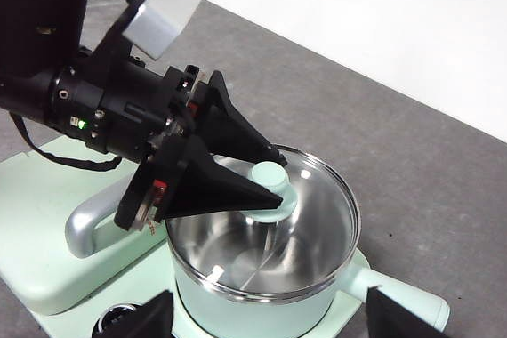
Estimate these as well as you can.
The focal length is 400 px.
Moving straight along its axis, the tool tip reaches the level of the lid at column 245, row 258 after 8.4 inches.
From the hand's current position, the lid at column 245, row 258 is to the left.
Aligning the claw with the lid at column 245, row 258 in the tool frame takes 0.8 inches left and 4.0 inches down.
